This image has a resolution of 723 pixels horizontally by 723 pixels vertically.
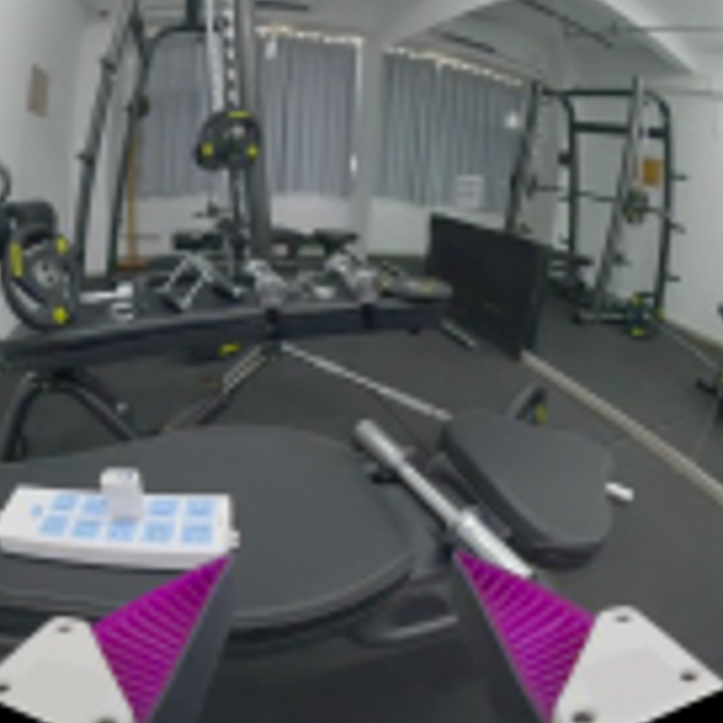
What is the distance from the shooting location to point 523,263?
98.71 inches

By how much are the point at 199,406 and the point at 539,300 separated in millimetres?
2010

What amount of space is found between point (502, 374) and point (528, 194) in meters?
3.040

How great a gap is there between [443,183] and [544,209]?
133.4 cm

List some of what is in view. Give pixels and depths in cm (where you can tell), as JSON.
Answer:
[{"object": "black padded bench", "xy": [310, 566], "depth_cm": 46.3}, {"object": "white power strip", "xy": [108, 518], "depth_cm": 45.2}, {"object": "rack", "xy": [603, 194]}]

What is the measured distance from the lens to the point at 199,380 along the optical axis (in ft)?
6.773

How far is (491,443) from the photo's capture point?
0.739 m

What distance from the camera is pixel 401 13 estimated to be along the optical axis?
3.352m

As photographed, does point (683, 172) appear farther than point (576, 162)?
No

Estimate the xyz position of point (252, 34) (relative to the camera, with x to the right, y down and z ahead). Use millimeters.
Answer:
(-536, -1689, 1894)

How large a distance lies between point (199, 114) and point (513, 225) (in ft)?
11.304

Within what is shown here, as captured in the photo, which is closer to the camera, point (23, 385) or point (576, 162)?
point (23, 385)

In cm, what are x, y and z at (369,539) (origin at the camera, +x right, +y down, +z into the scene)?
(1.0, 20.6, 51.3)

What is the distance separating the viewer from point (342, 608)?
1.405 ft

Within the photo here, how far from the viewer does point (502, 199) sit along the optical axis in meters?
5.525

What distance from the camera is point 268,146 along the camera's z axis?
14.196 ft

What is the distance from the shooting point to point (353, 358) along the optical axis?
2437mm
